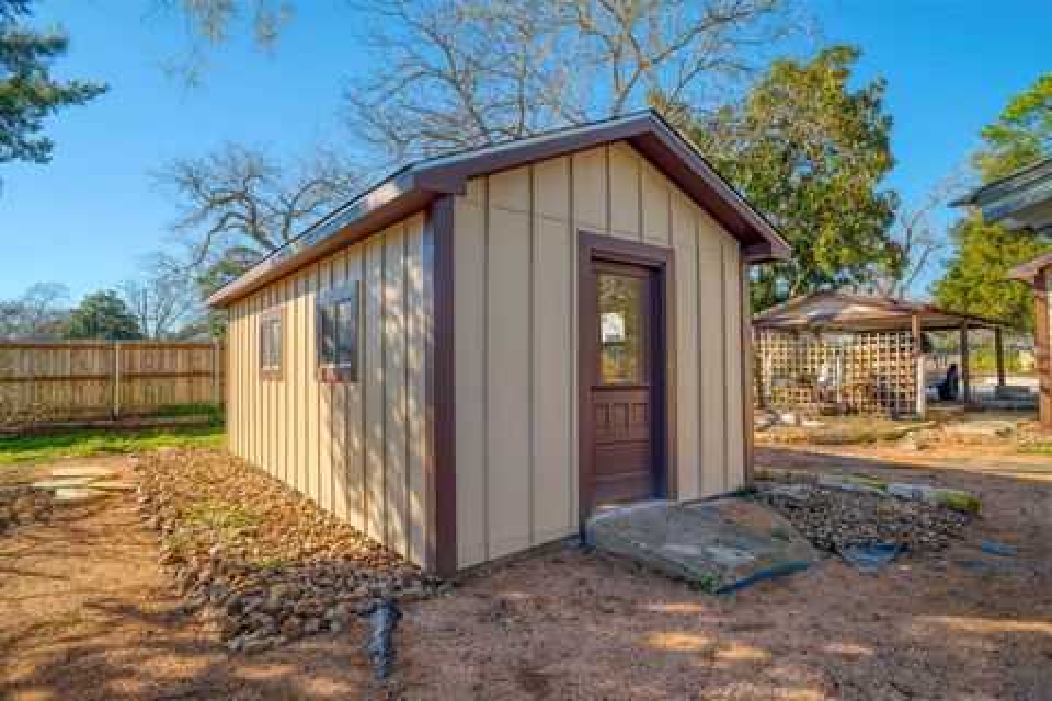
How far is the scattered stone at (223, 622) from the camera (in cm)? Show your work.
Edge pixels: (201, 615), (239, 633)
Real size: about 22.9 cm
Apparent size = sqrt((239 - 201)^2 + (633 - 615)^2) = 42 px
Focal length: about 590 px
Distance = focal length * real size / apparent size = 590 * 22.9 / 42 = 321.7 cm
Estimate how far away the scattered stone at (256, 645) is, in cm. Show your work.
Edge pixels: (242, 650), (275, 643)
Real size: about 17.3 cm
Apparent size = sqrt((275 - 242)^2 + (650 - 643)^2) = 34 px
Distance = focal length * real size / apparent size = 590 * 17.3 / 34 = 300.2 cm
